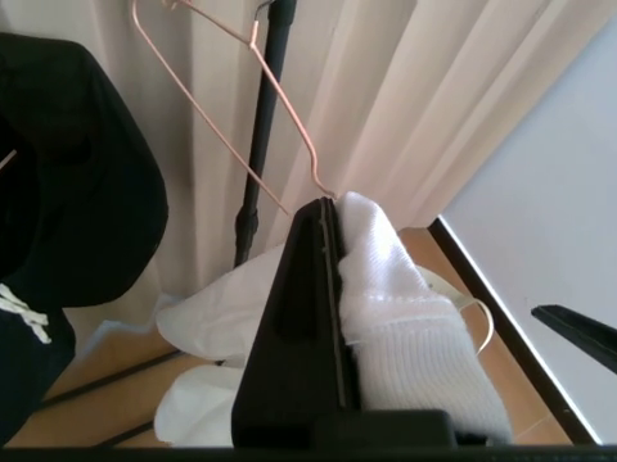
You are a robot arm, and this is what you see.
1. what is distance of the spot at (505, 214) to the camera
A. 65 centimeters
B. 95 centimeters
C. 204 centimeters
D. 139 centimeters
D. 139 centimeters
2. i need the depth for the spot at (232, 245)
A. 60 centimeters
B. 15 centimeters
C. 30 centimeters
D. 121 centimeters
D. 121 centimeters
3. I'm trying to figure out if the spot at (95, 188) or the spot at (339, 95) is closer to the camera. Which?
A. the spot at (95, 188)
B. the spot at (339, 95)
A. the spot at (95, 188)
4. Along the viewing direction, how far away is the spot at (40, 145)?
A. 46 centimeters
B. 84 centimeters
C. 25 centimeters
A. 46 centimeters
